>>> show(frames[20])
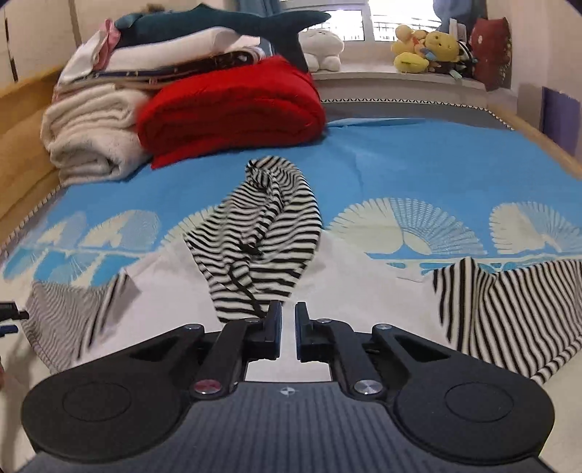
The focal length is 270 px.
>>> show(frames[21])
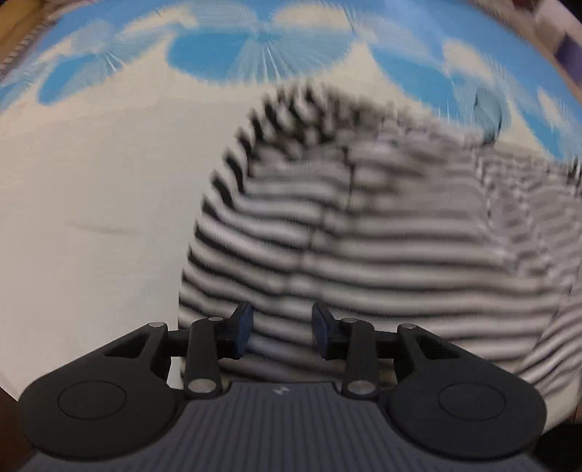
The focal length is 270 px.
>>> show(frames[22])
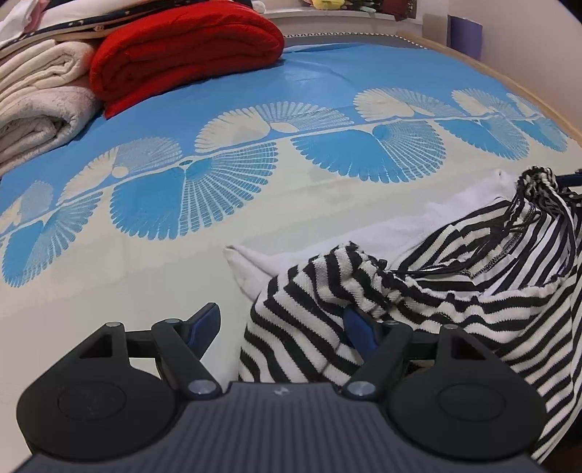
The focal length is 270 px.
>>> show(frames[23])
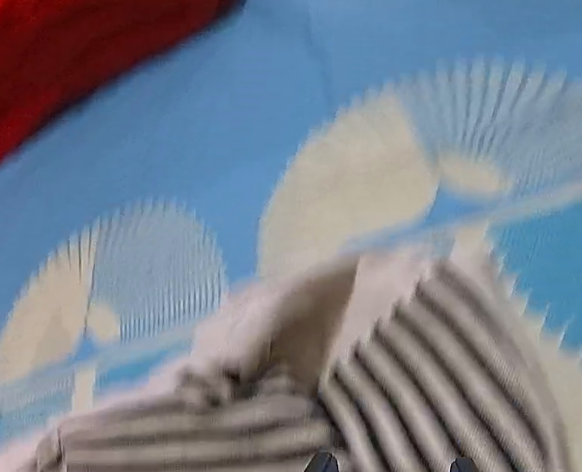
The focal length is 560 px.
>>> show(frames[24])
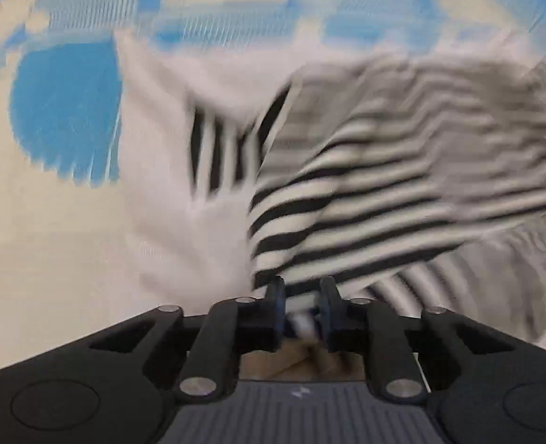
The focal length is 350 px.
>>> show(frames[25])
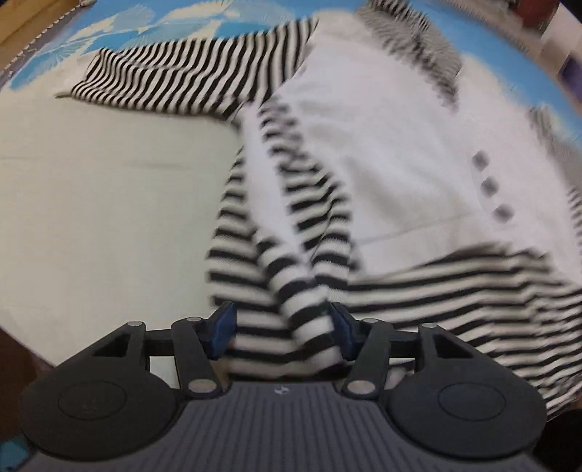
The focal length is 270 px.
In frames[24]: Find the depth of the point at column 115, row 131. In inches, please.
Around 8.9 inches.
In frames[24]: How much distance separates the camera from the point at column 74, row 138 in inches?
Around 8.7 inches.
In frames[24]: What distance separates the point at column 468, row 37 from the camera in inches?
Around 11.7 inches.
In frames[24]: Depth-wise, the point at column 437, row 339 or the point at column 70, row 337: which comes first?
The point at column 437, row 339.
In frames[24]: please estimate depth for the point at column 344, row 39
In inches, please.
Around 10.8 inches.
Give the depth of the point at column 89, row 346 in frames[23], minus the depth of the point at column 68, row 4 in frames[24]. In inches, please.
6.7 inches.
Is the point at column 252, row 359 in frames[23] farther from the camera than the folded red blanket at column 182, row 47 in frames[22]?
No.
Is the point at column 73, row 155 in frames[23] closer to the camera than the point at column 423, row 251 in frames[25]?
No.
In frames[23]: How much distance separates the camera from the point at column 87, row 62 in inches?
Around 28.2 inches.
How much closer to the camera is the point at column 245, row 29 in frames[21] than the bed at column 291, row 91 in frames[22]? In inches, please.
8.5 inches.
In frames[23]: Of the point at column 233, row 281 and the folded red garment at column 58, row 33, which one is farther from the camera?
The folded red garment at column 58, row 33.
